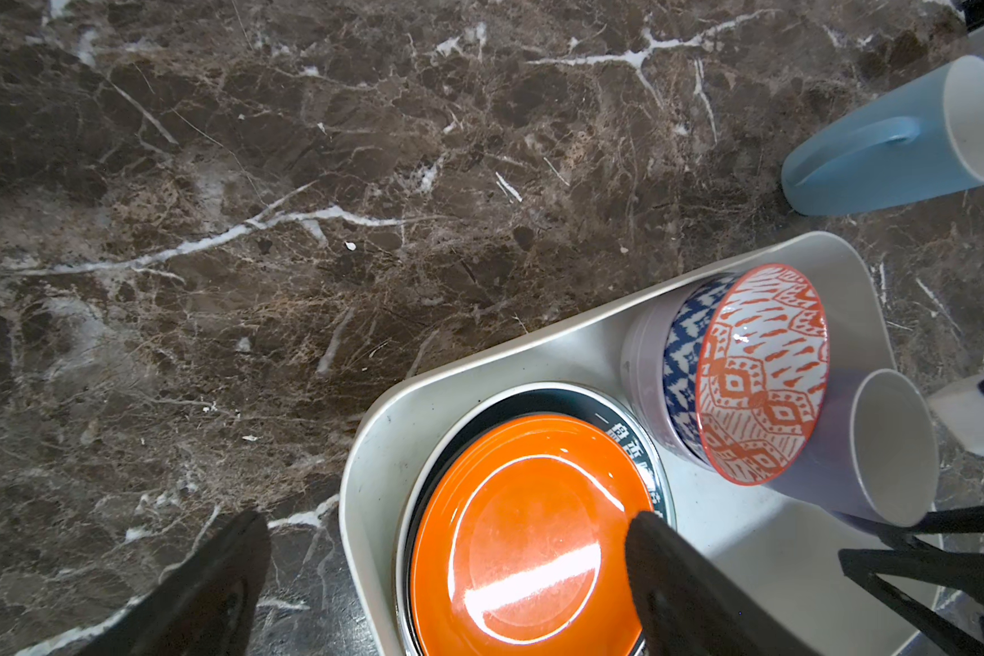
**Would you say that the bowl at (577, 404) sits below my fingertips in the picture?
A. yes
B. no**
B

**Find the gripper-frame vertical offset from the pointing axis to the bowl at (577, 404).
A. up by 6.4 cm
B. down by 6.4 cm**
B

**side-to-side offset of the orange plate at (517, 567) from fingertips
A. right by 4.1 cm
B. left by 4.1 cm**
A

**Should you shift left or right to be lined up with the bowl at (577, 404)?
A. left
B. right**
B

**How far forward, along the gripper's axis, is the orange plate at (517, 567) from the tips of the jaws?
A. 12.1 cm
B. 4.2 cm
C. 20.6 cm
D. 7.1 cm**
D

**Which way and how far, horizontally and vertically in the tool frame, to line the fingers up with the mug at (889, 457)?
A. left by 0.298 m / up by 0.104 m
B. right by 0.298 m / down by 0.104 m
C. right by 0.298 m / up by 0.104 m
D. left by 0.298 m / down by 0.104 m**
B

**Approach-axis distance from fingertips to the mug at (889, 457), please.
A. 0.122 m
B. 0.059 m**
A

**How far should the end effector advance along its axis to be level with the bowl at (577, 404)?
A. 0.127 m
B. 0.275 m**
A

